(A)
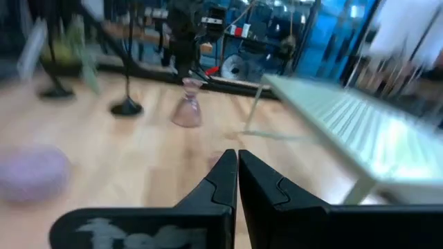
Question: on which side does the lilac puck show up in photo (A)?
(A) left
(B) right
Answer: (A)

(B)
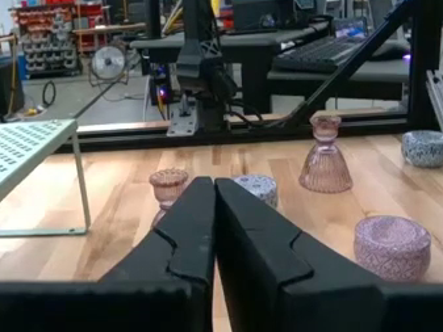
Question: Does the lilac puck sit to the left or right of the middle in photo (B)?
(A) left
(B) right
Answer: (B)

